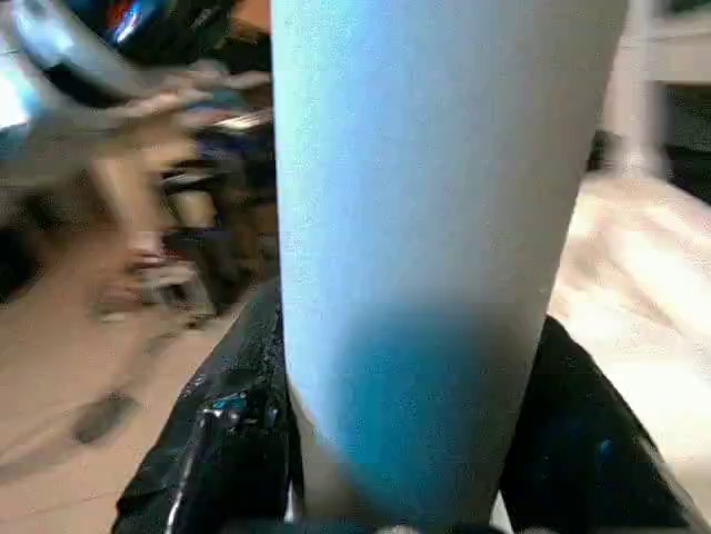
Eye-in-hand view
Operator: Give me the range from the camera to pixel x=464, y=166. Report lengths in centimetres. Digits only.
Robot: 5.3
